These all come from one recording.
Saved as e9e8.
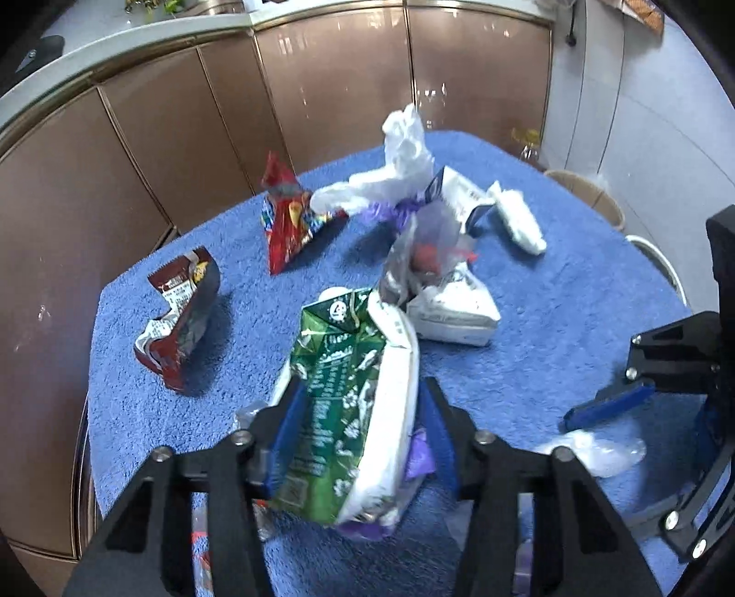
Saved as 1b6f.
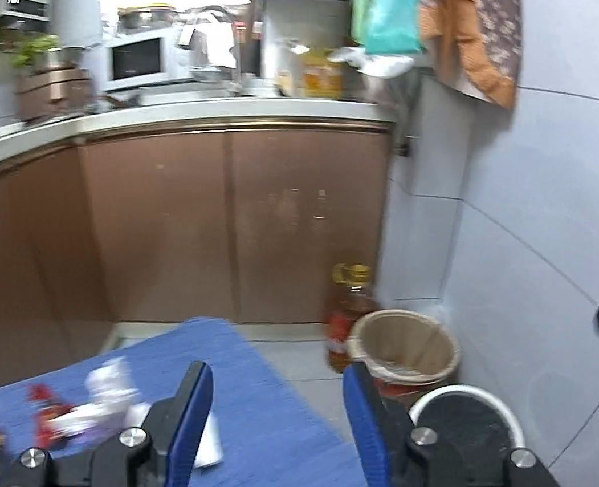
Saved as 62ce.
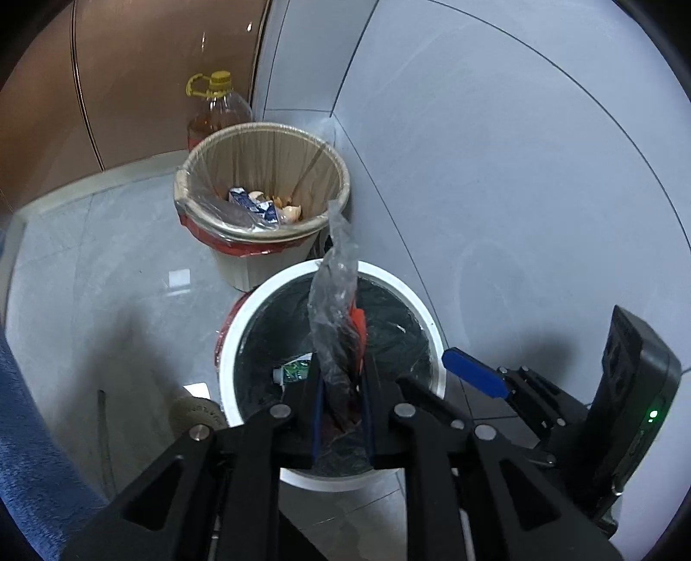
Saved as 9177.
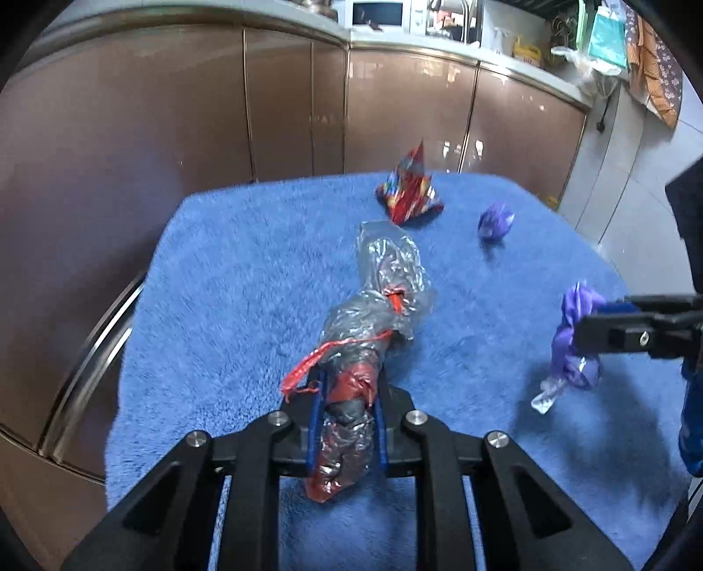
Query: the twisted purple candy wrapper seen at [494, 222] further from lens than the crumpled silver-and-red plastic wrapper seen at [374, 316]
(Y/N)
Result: Y
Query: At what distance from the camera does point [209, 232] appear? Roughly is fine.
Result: 10 inches
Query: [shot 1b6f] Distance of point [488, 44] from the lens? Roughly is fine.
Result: 22 inches
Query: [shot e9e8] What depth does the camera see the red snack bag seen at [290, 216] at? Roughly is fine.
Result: 8 inches
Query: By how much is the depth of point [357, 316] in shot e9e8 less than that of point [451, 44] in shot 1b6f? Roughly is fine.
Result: 18 inches
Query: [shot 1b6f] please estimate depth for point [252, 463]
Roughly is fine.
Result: 13 inches
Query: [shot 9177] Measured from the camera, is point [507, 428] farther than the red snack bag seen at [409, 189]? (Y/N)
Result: N
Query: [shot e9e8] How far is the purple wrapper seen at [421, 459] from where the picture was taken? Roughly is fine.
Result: 4 inches
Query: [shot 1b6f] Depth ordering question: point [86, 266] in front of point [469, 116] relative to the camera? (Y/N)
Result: N
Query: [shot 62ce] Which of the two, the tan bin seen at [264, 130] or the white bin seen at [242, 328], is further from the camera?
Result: the tan bin
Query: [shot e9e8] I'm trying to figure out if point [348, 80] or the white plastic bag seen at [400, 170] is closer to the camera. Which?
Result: the white plastic bag seen at [400, 170]
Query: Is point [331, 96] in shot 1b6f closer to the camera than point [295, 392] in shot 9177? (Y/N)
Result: N
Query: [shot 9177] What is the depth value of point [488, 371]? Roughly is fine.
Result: 6 inches
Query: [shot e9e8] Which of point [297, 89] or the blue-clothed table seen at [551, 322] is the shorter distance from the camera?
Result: the blue-clothed table seen at [551, 322]
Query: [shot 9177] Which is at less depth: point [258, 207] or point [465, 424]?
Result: point [465, 424]
